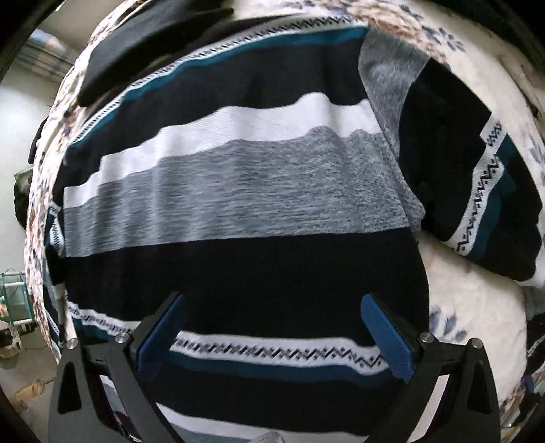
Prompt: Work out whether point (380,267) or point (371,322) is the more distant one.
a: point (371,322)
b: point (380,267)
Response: b

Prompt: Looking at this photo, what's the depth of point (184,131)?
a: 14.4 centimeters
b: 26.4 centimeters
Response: a

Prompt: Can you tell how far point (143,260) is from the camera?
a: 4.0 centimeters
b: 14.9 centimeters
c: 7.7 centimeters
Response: b

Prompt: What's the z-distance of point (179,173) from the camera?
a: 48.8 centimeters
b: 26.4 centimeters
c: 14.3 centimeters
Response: c

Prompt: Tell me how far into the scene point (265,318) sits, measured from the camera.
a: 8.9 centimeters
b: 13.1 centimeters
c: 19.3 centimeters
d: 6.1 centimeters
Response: b

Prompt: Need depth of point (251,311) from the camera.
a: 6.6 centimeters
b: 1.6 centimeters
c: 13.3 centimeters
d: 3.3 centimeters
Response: c

